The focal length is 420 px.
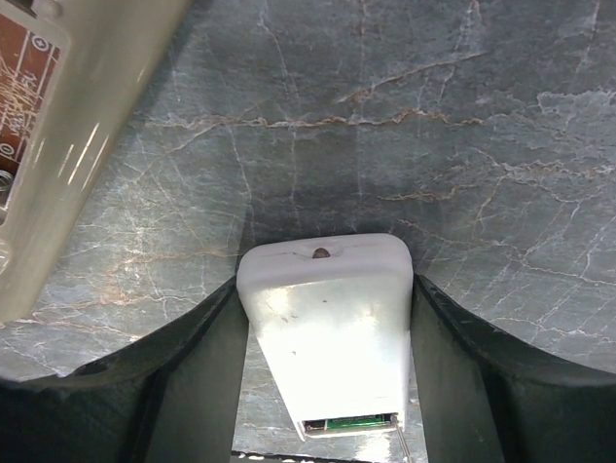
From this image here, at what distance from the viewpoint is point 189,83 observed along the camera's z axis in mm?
102

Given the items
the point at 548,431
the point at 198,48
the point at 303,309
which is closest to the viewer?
the point at 548,431

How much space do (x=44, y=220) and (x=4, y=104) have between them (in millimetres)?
27

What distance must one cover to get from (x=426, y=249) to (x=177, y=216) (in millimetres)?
81

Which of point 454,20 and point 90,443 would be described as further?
point 454,20

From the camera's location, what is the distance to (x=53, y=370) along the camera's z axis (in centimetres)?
19.1

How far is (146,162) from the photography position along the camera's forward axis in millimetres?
117

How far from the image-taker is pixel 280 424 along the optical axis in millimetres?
231

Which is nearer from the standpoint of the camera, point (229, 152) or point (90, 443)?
point (90, 443)

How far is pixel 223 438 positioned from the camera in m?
0.109

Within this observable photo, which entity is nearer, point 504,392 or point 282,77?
point 504,392

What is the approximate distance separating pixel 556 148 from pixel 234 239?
99mm

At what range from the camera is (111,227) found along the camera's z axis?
0.133 meters

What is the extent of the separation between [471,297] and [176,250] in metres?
0.108

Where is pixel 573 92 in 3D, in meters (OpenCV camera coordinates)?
(0.067, -0.035, 0.102)

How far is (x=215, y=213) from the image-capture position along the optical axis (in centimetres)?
13.0

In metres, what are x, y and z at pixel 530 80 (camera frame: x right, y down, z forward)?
(0.055, -0.037, 0.100)

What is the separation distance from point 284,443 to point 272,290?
16.5cm

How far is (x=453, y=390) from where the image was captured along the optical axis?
8.8cm

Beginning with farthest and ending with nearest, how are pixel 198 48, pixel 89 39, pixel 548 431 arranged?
1. pixel 198 48
2. pixel 89 39
3. pixel 548 431

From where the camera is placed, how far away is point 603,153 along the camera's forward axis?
0.114 meters

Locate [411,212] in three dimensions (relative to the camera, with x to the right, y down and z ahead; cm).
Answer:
(3.2, -0.6, 12.9)

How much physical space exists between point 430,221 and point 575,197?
0.045 meters
